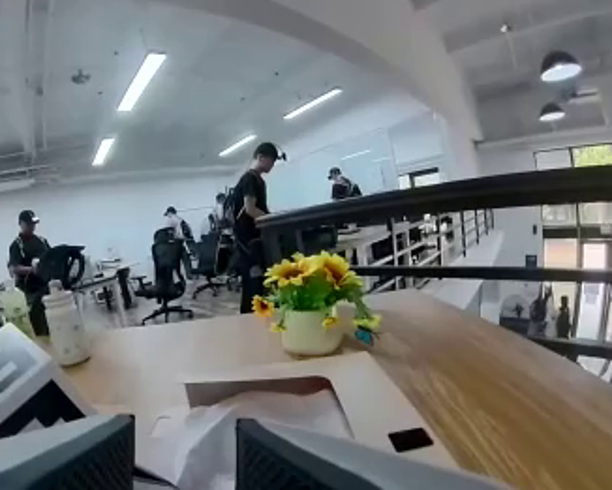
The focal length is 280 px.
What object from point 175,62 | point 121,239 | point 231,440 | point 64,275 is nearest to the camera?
point 231,440

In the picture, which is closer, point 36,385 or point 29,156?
point 36,385

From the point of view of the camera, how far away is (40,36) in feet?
5.589

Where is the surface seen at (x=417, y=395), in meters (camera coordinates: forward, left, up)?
(0.345, -0.149, -0.177)

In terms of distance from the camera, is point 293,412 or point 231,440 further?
point 293,412

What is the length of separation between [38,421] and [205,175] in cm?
629.2

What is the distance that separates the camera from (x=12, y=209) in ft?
11.106

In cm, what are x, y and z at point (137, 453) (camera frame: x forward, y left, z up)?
(22.0, 16.1, -22.7)

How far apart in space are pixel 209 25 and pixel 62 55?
5.639 feet

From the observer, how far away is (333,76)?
477.9 cm

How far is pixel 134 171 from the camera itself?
4.832m

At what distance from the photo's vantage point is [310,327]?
45.5 centimetres

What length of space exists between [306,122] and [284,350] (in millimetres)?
5965

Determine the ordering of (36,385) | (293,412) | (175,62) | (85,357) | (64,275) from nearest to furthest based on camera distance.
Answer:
(36,385), (293,412), (85,357), (64,275), (175,62)

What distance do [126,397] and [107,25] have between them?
3.565m

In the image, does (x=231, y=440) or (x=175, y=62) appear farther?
(x=175, y=62)

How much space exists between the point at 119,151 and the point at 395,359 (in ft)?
19.706

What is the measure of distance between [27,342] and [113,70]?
13.900 ft

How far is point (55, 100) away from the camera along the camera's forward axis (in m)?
2.780

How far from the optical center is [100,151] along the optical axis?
3.740m

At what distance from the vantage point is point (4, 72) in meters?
1.756

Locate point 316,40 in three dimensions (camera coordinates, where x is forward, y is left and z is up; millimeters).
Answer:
(1816, -161, 1346)

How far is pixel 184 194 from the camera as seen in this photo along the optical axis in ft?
18.071
